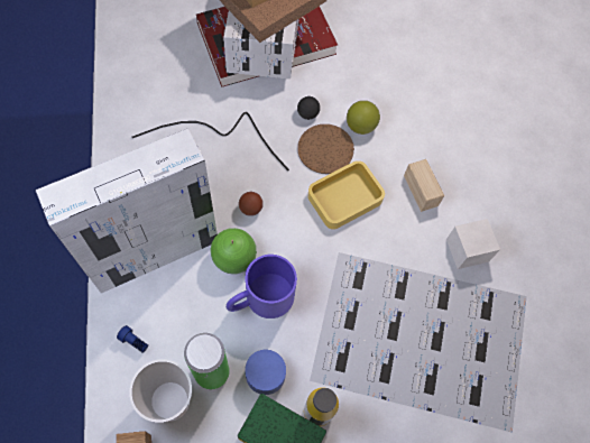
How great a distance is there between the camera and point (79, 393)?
4.960 feet

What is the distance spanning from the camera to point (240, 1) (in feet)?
3.434

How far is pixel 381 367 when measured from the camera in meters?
0.966

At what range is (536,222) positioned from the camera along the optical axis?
3.526ft

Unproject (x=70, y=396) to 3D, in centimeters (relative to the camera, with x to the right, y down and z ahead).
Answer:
(-53.5, 41.7, 150.7)

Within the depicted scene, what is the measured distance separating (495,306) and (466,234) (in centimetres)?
12.1

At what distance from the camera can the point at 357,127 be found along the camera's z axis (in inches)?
42.98

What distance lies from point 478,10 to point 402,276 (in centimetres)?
55.8

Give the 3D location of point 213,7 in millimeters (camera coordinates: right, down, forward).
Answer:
(-154, -403, 1229)

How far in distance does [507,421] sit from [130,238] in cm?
59.6

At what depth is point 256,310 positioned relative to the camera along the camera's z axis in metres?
0.969

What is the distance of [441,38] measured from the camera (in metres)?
1.220

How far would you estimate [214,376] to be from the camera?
2.809 feet

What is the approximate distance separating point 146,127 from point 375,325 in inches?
20.18

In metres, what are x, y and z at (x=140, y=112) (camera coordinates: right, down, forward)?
(-0.270, -0.190, 1.128)

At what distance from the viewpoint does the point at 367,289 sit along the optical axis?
1.014 metres

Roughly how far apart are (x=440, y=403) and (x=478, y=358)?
0.091 meters

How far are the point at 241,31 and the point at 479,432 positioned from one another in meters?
0.713
